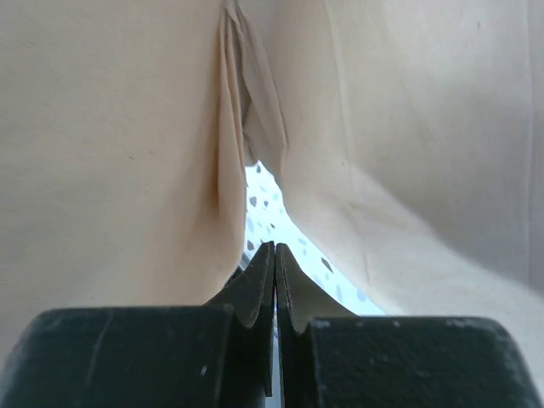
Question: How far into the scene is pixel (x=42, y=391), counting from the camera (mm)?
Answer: About 29 millimeters.

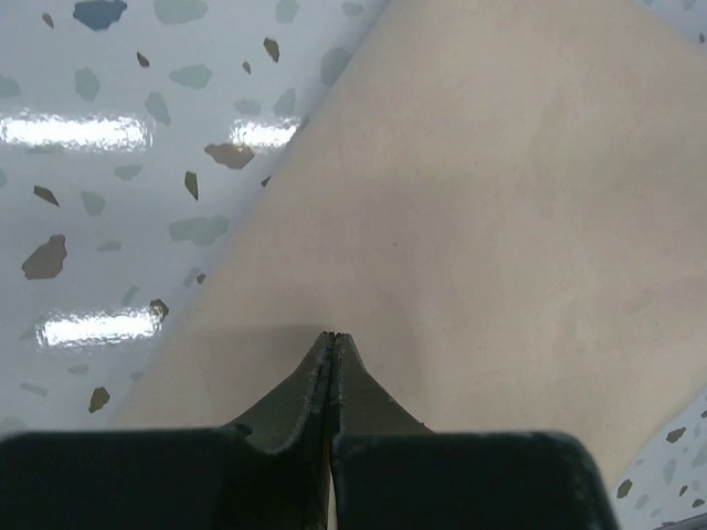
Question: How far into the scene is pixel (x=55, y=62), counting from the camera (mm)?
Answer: About 169 millimeters.

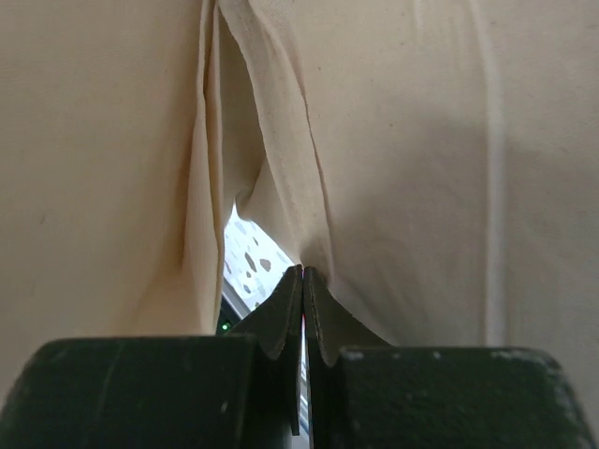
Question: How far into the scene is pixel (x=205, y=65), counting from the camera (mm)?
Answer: About 129 millimeters.

